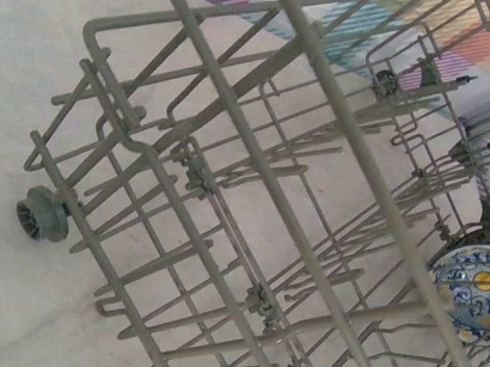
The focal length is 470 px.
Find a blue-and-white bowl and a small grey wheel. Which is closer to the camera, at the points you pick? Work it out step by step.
Blue-and-white bowl: at (482, 292), depth ~ 54.2 cm
Small grey wheel: at (41, 215), depth ~ 27.4 cm
Depths: 27.4 < 54.2
Answer: small grey wheel
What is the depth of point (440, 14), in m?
0.546
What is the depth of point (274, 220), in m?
0.444
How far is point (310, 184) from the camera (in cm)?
49.1
